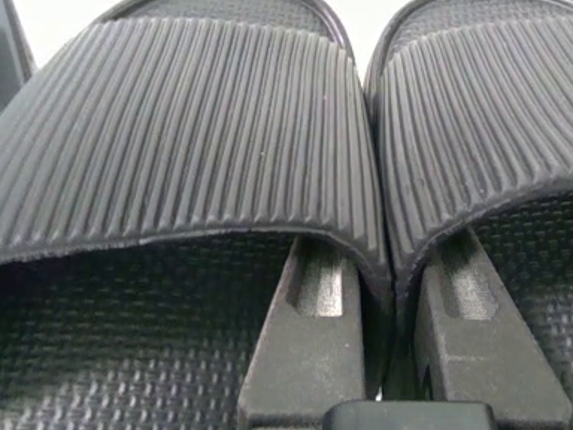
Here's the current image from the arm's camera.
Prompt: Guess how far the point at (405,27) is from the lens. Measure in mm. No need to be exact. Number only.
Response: 137

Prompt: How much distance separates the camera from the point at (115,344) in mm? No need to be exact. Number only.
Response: 103

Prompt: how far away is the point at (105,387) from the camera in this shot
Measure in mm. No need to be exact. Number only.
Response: 99

